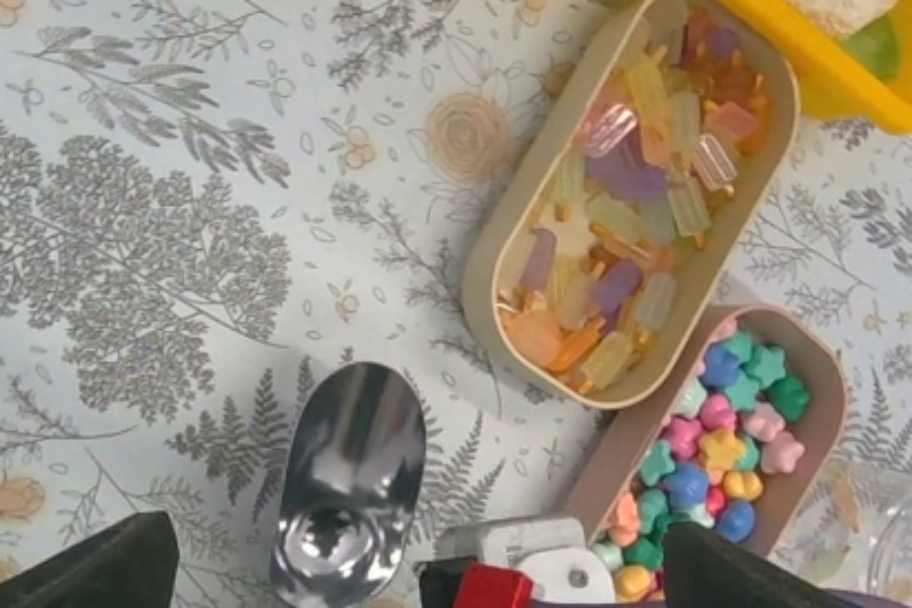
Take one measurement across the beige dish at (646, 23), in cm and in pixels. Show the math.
True size ≈ 10.7 cm
Opposite edges: (532, 142), (732, 249)
Size in the image = sqrt((732 - 532)^2 + (249 - 142)^2) = 227 px
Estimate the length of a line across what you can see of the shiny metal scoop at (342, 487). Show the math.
True size ≈ 5.5 cm
Opposite edges: (287, 476), (416, 502)
Size in the image = sqrt((416 - 287)^2 + (502 - 476)^2) = 132 px
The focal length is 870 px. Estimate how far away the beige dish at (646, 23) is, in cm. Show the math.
Depth = focal length * true size / size in the image = 870 * 10.7 / 227 = 41.0 cm
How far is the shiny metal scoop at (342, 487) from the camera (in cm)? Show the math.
Depth = focal length * true size / size in the image = 870 * 5.5 / 132 = 36.2 cm
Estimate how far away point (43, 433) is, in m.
0.35
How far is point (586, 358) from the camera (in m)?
0.41
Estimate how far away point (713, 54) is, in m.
0.40
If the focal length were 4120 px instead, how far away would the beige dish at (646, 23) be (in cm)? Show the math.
Depth = focal length * true size / size in the image = 4120 * 10.7 / 227 = 194.2 cm
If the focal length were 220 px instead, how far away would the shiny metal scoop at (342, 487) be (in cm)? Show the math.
Depth = focal length * true size / size in the image = 220 * 5.5 / 132 = 9.2 cm
